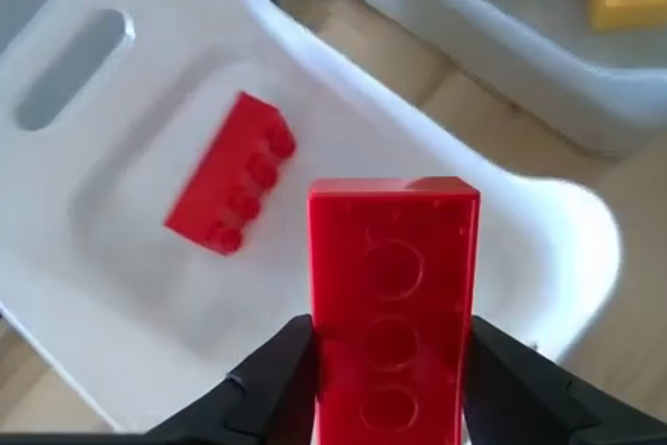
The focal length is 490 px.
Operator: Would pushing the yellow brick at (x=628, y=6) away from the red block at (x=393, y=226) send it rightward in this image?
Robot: yes
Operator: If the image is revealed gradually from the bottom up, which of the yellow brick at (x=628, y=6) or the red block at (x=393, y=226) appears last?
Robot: the yellow brick
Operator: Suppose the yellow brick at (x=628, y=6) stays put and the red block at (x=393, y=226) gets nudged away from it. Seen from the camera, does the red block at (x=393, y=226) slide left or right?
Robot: left
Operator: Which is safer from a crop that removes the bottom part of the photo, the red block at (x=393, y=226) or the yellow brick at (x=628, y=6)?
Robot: the yellow brick
